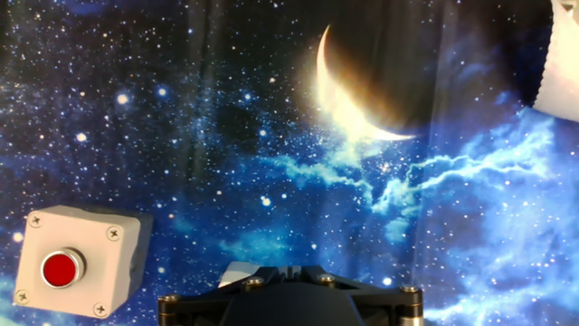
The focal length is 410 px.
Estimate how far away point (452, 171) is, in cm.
41.3
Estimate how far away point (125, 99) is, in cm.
39.8
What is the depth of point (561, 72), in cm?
36.9
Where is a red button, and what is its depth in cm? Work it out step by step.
Position in the image: (78, 259)
Edges: (58, 251), (67, 286)
Apparent span = sqrt((67 - 58)**2 + (286 - 251)**2) = 36 px
Real span ~ 2.7 cm
Distance = focal length * real span / apparent span = 410 * 2.7 / 36 = 30.8 cm
